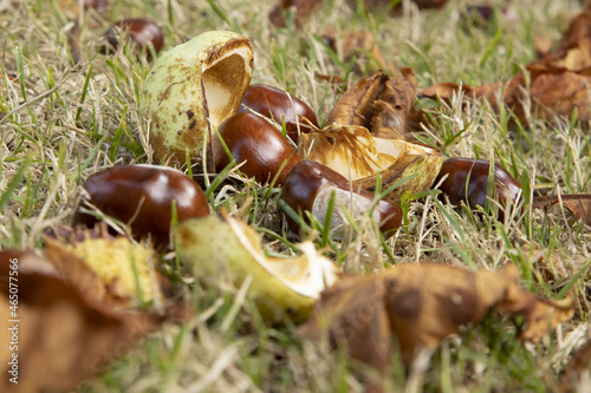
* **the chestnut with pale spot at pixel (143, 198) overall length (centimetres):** 3.5
